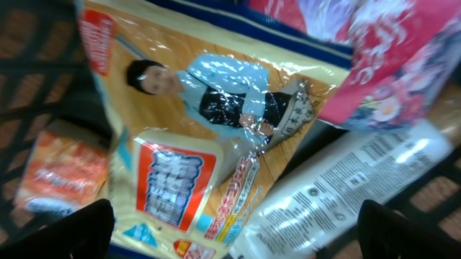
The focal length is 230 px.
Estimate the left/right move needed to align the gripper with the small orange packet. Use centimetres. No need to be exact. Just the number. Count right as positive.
-12

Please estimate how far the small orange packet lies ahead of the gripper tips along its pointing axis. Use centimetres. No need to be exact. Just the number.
6

